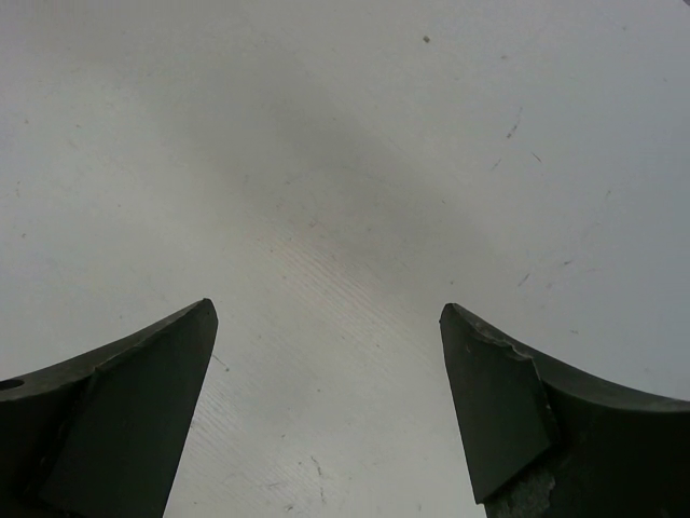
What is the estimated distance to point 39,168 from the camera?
0.323 meters

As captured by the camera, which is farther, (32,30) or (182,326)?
(32,30)

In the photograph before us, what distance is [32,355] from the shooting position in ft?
1.013

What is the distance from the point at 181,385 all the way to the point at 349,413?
0.770 ft

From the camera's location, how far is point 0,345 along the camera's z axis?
1.007 feet

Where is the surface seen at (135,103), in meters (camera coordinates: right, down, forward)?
(-0.169, -0.131, 0.337)

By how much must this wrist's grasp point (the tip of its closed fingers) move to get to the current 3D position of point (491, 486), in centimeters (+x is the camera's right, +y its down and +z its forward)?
(4.1, 3.6, -4.9)

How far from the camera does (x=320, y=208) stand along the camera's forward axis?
0.347m

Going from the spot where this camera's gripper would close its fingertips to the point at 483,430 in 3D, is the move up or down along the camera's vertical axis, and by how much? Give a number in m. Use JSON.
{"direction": "down", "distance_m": 0.025}

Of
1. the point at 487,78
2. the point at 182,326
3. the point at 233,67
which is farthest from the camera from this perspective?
the point at 487,78

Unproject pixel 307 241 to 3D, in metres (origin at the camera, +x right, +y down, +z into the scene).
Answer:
(-0.030, -0.020, 0.343)

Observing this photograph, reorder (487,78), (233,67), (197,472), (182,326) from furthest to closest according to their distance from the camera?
(487,78) → (233,67) → (197,472) → (182,326)

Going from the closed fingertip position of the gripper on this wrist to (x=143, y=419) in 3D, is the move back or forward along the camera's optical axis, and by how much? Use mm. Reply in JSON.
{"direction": "back", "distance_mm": 53}

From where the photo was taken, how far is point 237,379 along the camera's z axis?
325 millimetres

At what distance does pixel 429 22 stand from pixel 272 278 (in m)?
0.268

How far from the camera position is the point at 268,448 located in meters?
0.322

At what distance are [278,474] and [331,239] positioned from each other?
0.187 m

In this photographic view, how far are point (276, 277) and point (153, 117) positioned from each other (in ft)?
0.535

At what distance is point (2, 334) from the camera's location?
308 mm

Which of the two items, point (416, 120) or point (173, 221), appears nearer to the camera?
point (173, 221)

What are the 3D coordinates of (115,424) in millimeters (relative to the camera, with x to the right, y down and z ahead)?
(-47, 32, 85)

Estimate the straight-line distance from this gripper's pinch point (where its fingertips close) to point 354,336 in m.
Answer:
0.194

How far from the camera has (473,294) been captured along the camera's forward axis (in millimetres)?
355

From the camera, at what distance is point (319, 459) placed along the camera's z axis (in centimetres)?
32.6

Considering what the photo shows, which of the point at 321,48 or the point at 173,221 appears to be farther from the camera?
the point at 321,48

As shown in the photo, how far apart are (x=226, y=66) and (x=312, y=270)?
184 millimetres

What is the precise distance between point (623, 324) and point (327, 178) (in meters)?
0.289
